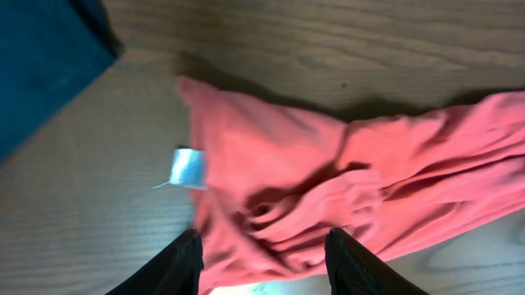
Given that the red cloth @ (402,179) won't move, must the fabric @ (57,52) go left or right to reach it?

right

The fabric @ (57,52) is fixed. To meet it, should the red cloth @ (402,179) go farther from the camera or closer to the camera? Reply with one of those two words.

closer

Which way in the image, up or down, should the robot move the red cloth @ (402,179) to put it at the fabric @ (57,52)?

up

